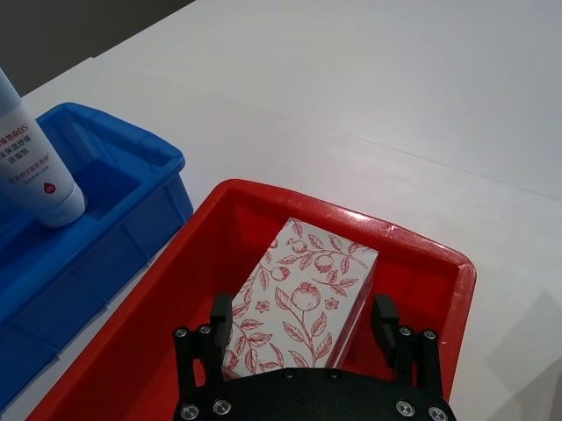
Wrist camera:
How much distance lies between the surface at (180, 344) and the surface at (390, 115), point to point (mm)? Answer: 371
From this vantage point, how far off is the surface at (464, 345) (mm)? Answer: 258
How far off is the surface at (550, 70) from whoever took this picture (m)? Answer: 0.449
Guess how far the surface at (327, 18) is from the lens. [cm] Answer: 56.7
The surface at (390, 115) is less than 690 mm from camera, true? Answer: Yes
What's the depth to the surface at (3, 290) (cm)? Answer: 32.5
